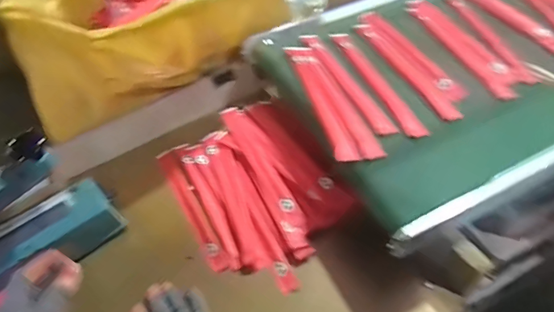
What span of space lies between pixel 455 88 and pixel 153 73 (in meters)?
0.438

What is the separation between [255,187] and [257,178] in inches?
0.54

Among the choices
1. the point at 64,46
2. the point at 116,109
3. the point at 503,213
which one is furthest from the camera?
the point at 116,109

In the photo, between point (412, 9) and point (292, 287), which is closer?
point (292, 287)

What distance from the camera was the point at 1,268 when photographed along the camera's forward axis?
507mm

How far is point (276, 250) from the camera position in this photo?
554 mm

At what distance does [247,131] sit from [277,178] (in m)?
0.107

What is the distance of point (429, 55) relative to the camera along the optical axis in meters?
0.619

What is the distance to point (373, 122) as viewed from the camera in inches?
21.51

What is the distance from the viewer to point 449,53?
617 millimetres

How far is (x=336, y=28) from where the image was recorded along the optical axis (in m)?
0.688

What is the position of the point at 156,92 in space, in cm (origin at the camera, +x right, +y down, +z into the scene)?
(-19.3, -10.2, 66.0)

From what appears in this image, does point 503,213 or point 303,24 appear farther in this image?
point 303,24

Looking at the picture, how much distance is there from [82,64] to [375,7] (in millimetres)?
481

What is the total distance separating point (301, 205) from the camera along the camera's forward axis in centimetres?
57.6

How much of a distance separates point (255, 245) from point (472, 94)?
14.39 inches

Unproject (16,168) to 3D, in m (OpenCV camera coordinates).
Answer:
(-0.296, 0.014, 0.470)

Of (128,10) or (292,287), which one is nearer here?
(292,287)

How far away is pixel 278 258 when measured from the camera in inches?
21.67

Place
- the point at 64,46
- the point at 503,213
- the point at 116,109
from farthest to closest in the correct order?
the point at 116,109, the point at 503,213, the point at 64,46

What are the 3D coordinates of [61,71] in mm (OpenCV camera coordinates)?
(-294, -115, 564)

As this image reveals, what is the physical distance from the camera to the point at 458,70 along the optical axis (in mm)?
595

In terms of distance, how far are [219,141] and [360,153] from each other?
0.814ft
